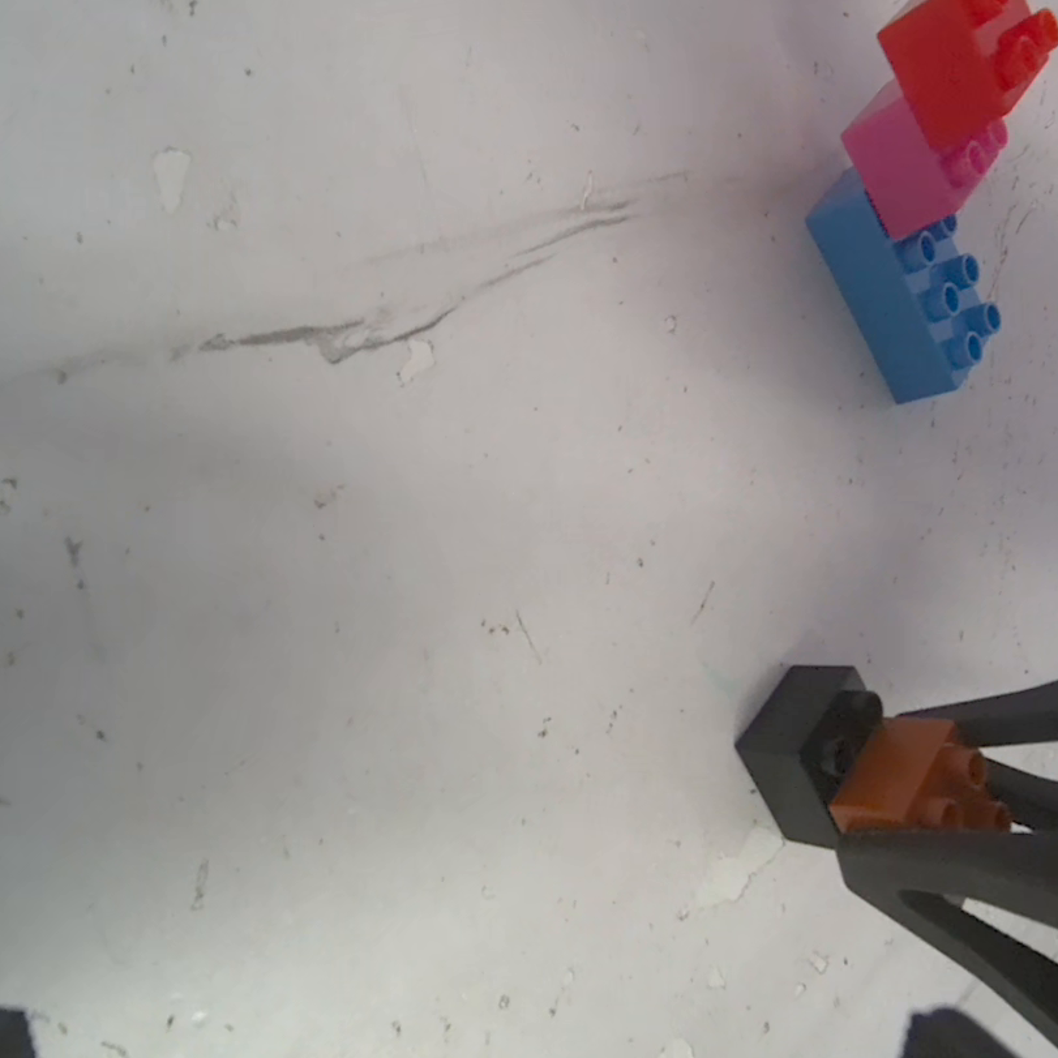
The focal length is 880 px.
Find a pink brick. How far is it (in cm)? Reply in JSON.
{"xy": [922, 179], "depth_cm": 22.8}
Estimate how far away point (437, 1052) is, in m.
0.173
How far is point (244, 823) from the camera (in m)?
0.156
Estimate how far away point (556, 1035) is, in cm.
18.8
